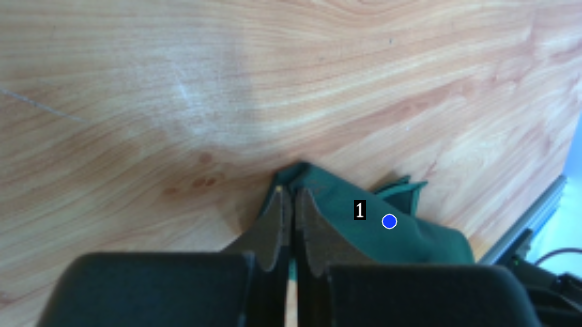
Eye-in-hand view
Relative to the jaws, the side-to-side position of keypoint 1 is 0.06 meters right.
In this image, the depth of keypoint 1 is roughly 0.20 meters.
